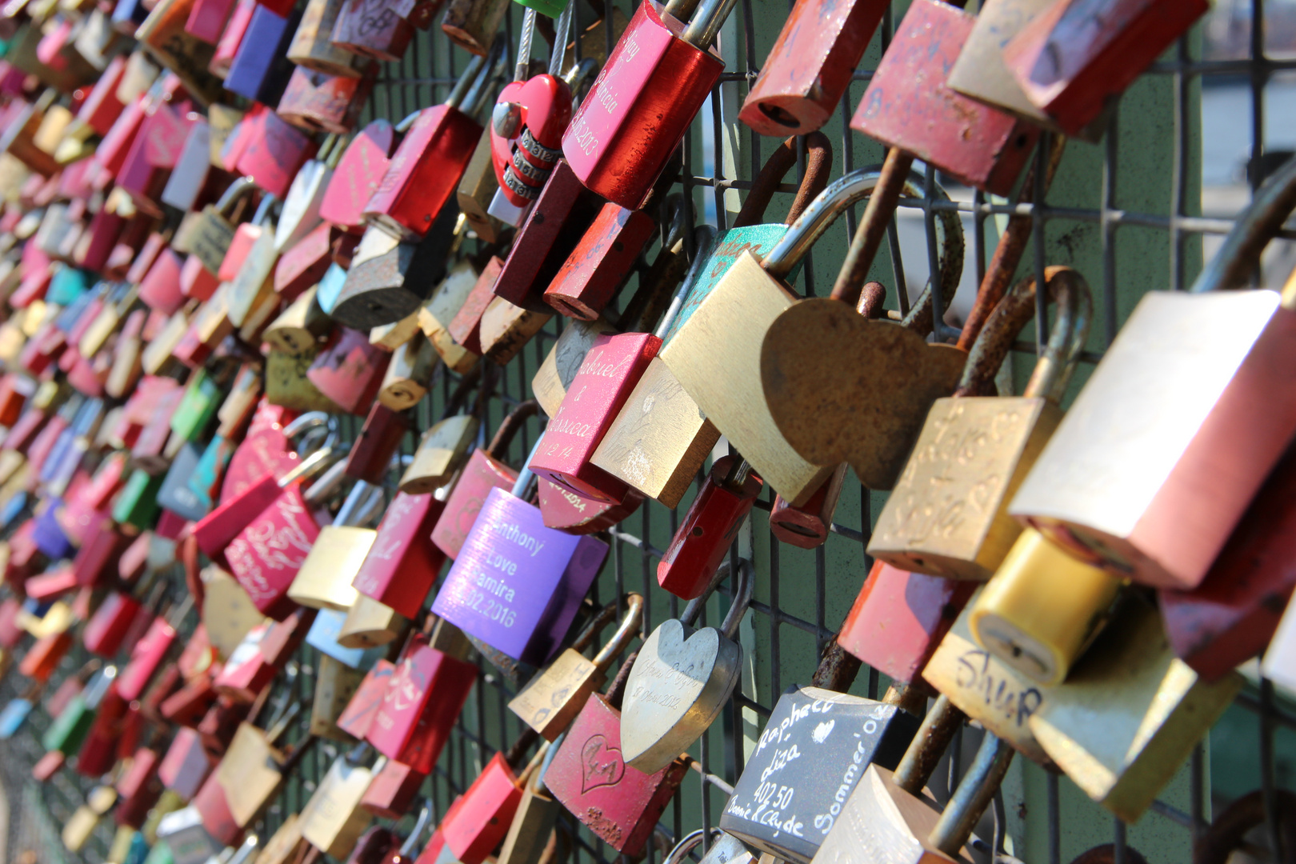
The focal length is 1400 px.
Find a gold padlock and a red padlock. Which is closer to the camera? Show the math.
Gold padlock: at (982, 443), depth ≈ 24.4 cm
Red padlock: at (432, 157), depth ≈ 43.6 cm
Depths: 24.4 < 43.6
Answer: gold padlock
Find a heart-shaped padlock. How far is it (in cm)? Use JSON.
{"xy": [683, 678], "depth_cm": 33.4}
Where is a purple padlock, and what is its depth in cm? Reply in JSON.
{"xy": [518, 577], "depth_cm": 38.3}
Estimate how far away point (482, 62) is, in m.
0.443
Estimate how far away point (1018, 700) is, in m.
0.244
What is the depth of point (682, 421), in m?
0.316
